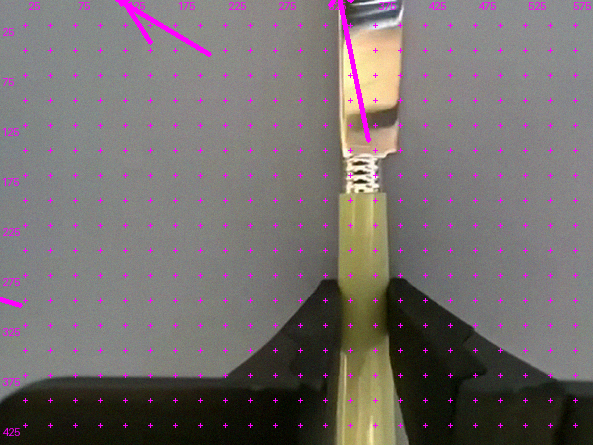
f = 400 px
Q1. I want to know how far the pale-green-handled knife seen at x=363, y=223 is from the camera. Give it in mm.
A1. I'd estimate 106 millimeters.

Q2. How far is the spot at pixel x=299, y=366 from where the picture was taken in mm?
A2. It's roughly 61 millimeters from the lens.

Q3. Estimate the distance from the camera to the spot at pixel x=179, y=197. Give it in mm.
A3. I'd estimate 122 millimeters.

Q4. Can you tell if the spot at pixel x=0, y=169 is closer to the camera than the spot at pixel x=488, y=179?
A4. No

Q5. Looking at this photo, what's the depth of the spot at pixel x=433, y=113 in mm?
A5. Approximately 108 millimeters.

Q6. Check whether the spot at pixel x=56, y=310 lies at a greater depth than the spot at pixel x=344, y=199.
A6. Yes

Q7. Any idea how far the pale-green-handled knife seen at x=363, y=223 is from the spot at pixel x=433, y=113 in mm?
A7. Roughly 36 millimeters.

